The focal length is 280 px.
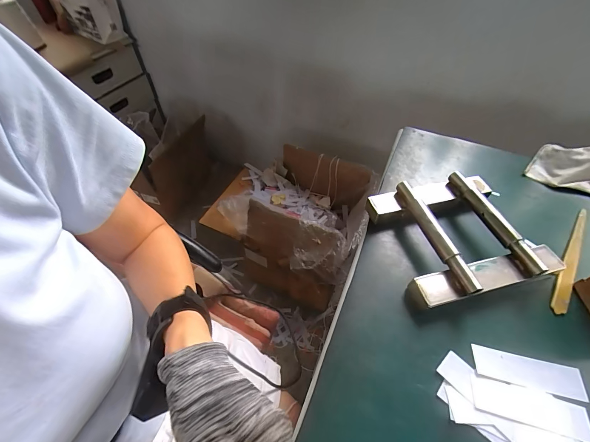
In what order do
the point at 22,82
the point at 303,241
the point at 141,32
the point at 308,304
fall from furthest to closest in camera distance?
the point at 141,32 > the point at 308,304 > the point at 303,241 > the point at 22,82

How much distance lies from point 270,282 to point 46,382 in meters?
0.945

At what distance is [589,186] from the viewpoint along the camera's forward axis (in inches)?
18.69

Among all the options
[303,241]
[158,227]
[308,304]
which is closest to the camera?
[158,227]

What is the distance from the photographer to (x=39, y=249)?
0.595 ft

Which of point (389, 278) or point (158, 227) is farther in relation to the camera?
point (389, 278)

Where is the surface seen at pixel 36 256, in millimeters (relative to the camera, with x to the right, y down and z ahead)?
(-163, 23, 179)

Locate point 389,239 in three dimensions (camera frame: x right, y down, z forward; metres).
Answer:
(0.137, 0.027, 0.413)

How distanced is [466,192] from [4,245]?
0.492m

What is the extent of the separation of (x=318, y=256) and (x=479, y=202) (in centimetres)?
44.5

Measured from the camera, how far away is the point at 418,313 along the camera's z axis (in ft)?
1.126

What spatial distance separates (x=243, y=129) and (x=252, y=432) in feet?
4.864

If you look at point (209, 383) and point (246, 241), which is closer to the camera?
point (209, 383)

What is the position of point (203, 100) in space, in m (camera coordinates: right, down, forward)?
(-0.462, -0.605, 1.425)

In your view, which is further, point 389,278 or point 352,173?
point 352,173

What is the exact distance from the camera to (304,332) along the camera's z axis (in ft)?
3.327

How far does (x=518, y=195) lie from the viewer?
0.508 meters

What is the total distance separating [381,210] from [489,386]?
9.62 inches

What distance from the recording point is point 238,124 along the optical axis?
148.6 cm

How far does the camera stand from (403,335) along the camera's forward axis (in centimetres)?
33.0

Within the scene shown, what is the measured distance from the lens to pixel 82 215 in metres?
0.234

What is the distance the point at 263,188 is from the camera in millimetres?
1075

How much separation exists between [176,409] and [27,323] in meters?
0.101
